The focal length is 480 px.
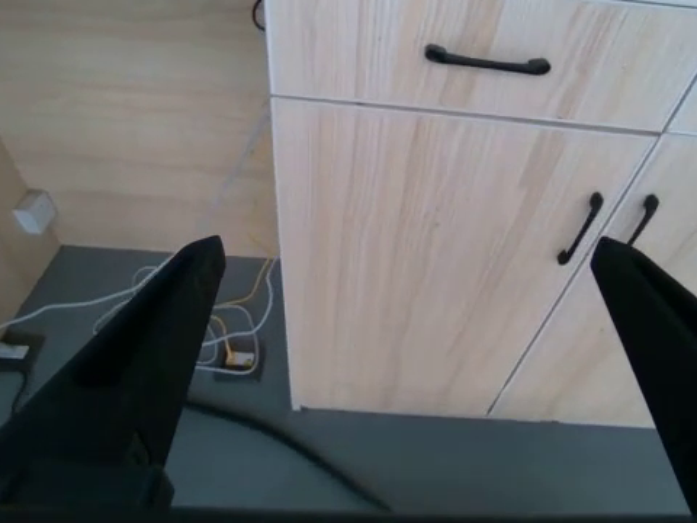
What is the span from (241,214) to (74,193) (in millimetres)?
432

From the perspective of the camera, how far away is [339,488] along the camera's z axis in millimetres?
1009

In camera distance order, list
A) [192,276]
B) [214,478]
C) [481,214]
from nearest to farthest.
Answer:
[192,276], [481,214], [214,478]

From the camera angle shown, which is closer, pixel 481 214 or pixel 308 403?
pixel 481 214

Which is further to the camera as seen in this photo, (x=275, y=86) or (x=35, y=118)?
(x=35, y=118)

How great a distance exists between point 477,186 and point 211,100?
0.708m

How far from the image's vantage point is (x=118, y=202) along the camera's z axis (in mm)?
1291

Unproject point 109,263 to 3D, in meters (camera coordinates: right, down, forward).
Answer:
(-0.676, 0.007, 1.386)

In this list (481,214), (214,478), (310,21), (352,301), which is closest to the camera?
(310,21)

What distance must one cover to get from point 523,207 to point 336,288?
1.021ft

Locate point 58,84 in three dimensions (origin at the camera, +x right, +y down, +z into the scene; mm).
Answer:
(-624, -381, 1063)

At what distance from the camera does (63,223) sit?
136.1 centimetres

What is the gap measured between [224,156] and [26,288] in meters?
0.652

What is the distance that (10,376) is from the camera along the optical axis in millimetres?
1170

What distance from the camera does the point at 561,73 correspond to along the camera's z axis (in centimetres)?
48.7

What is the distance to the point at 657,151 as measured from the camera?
0.493 meters

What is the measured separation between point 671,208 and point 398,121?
350mm

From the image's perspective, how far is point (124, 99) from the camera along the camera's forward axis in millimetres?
1077

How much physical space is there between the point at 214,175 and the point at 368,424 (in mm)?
716

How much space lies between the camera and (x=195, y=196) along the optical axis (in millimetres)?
1261

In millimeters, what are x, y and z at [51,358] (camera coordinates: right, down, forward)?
(-731, 239, 1206)

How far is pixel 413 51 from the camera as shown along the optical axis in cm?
48.4

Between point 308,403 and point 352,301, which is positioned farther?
point 308,403
